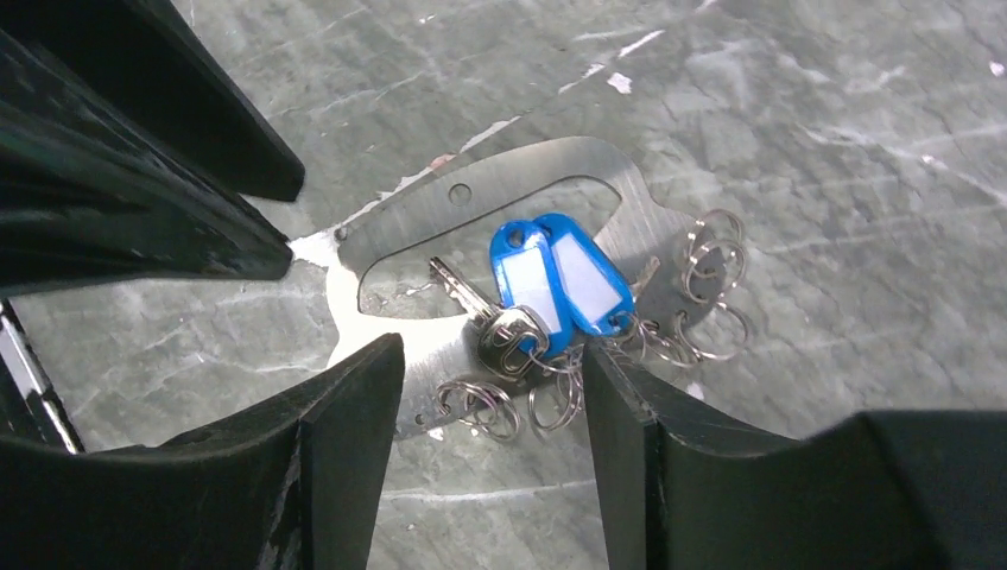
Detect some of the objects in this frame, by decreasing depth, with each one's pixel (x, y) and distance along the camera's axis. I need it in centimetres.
- flat metal plate: [437, 350]; 18.9 cm
- silver key: [501, 331]; 18.3 cm
- metal key ring: [635, 328]; 18.1 cm
- metal key ring: [672, 352]; 18.0 cm
- blue key tag: [526, 273]; 18.0 cm
- metal key ring: [738, 227]; 17.7 cm
- blue key tag: [596, 293]; 17.6 cm

